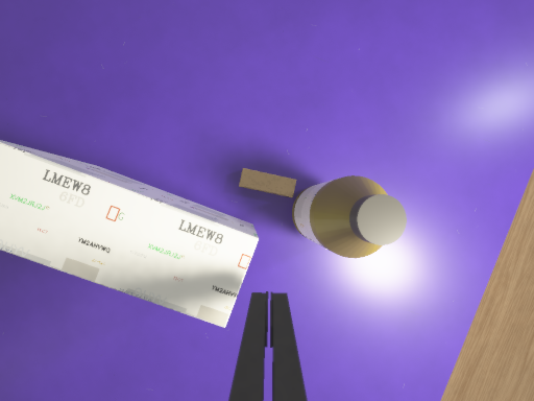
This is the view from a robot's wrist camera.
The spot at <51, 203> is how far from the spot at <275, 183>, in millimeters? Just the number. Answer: 186
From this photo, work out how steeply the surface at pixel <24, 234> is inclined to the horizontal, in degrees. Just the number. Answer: 0
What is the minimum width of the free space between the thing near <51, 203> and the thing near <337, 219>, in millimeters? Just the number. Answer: 43
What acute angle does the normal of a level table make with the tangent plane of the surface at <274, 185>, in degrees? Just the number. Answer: 90
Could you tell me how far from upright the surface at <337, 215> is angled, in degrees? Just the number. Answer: 32
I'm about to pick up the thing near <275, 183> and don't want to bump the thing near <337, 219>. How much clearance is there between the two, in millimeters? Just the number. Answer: 5
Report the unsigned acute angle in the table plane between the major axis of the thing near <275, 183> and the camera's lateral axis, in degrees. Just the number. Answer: 12
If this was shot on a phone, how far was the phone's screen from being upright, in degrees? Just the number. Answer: 86
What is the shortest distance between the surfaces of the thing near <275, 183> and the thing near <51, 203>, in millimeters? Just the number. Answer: 32
